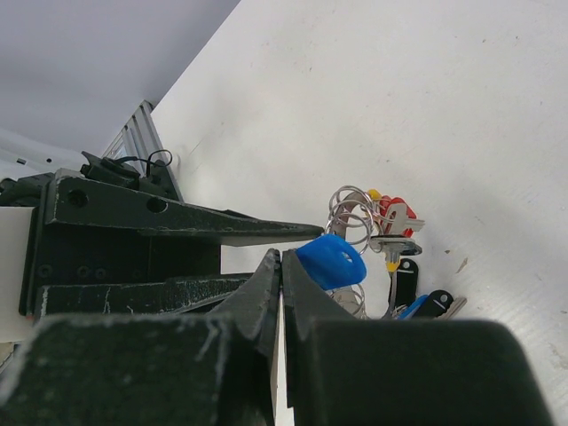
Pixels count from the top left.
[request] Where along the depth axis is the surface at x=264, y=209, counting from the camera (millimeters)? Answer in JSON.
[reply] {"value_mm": 434}
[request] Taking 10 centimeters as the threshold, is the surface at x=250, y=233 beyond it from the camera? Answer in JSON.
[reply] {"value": true}
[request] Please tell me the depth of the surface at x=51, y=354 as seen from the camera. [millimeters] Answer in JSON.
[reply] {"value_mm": 32}
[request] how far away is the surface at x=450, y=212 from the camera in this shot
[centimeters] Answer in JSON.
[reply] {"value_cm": 30.1}
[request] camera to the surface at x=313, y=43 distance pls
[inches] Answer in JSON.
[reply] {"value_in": 18.8}
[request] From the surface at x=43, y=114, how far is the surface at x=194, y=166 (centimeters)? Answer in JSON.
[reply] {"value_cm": 36.9}
